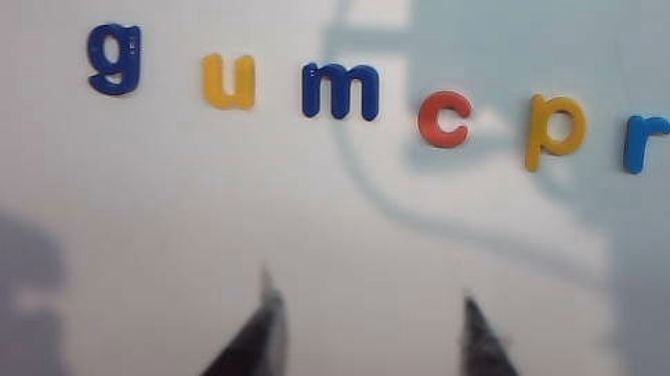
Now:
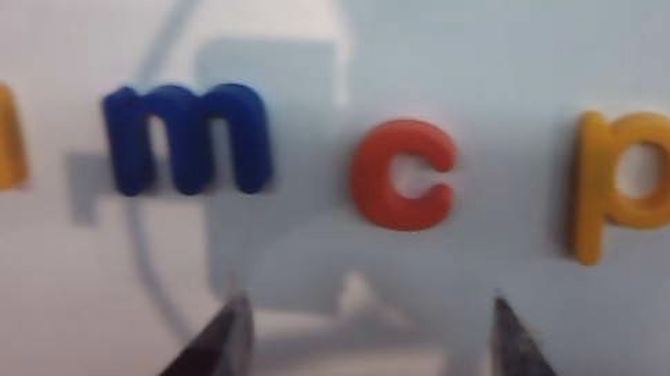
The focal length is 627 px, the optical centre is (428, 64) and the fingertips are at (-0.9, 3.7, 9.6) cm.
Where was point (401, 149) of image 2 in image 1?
[445, 106]
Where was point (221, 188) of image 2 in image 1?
[354, 117]
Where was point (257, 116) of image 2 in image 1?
[376, 83]
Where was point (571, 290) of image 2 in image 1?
[523, 187]
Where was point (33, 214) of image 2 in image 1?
[255, 123]
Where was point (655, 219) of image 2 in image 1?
[565, 150]
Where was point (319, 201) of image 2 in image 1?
[402, 128]
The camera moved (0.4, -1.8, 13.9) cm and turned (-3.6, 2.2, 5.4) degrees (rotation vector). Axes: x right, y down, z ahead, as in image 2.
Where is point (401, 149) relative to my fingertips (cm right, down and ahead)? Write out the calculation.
Same point in image 1: (445, 106)
Lens distortion: small
With the camera's turn undone = (445, 106) rotated by (3.6, -2.2, -5.4) degrees = (423, 66)
Shift in y = 66 - 149 = -83 px
Pixels from centre = 66 - 64 = 2 px
Depth = (focal length * move down - pixels from centre * move ahead) / shift = (627 * (-1.8) - 2 * 13.9) / (-83) = (-1128.6 - 27.8) / (-83) = -1156.4 / (-83) = 13.9 cm
Right of the camera = (x - centre x) * depth / focal length = (401 - 428) * 13.9 / 627 = -0.6 cm
Down from the camera = (y - centre y) * depth / focal length = (149 - 64) * 13.9 / 627 = 1.9 cm
Offset = (right, down, depth) - fingertips = (-0.6, 1.9, 13.9) - (-0.9, 3.7, 9.6) = (0.3, -1.8, 4.3) cm
Would the fingertips close on that exact spot? no
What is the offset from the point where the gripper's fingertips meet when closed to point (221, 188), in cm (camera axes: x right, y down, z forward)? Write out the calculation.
Same point in image 1: (354, 117)
Lens distortion: small
With the camera's turn undone = (354, 117) rotated by (3.6, -2.2, -5.4) degrees = (333, 86)
Shift in x = 333 - 221 = 112 px
Pixels from centre = 333 - 428 = -95 px
Depth = (focal length * move right - pixels from centre * move ahead) / shift = (627 * 0.4 - (-95) * 13.9) / 112 = (250.8 - (-1320.5)) / 112 = 1571.3 / 112 = 14.0 cm
Right of the camera = (x - centre x) * depth / focal length = (221 - 428) * 14.0 / 627 = -4.6 cm
Down from the camera = (y - centre y) * depth / focal length = (188 - 64) * 14.0 / 627 = 2.8 cm
Offset = (right, down, depth) - fingertips = (-4.6, 2.8, 14.0) - (-0.9, 3.7, 9.6) = (-3.7, -0.9, 4.4) cm
Would the fingertips close on that exact spot? no
